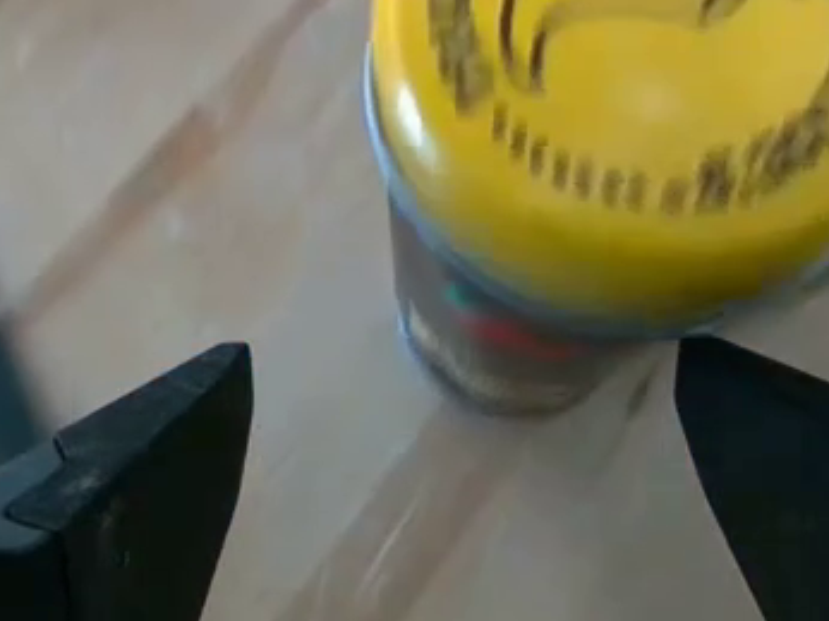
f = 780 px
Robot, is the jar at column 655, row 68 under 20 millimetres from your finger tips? no
